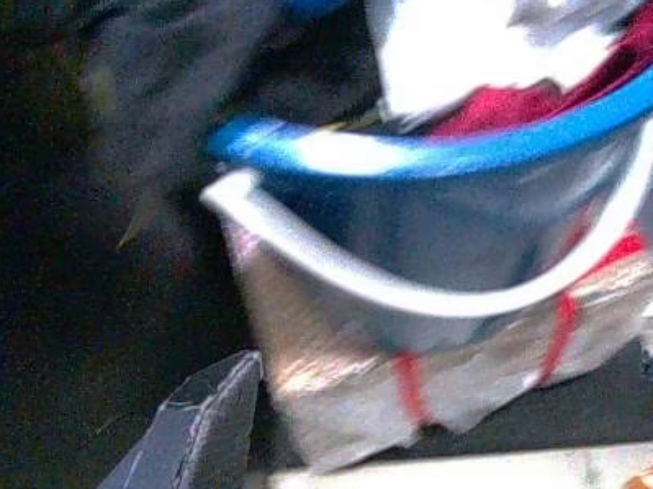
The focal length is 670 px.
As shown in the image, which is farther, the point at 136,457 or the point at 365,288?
the point at 365,288

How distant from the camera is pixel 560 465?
0.685 metres

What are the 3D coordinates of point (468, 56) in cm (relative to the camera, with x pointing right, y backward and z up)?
(6.1, -28.1, 8.0)

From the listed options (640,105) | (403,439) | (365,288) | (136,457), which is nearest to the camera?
(136,457)

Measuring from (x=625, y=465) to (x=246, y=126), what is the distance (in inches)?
24.13

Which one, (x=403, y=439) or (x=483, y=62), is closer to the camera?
(x=483, y=62)

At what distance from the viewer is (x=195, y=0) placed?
0.267m

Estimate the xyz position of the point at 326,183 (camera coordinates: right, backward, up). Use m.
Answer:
(0.001, -0.264, 0.024)

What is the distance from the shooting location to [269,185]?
0.919 ft

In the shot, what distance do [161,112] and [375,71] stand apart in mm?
91

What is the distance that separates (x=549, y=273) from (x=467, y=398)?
27.1 cm

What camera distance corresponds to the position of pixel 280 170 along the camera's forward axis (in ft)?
0.863

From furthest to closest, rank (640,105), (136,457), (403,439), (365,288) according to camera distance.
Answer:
(403,439)
(365,288)
(640,105)
(136,457)

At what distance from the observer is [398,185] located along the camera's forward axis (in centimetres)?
25.7

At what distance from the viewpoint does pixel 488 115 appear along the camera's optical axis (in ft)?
0.942

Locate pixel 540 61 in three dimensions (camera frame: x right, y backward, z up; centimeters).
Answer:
(9.6, -29.1, 8.2)

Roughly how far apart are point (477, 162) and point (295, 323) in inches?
12.75

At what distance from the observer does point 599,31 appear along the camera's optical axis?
289 millimetres

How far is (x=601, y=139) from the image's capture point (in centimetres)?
24.3

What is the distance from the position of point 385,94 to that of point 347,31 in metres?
0.030

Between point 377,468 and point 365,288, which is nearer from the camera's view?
point 365,288

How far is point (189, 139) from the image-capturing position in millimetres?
277
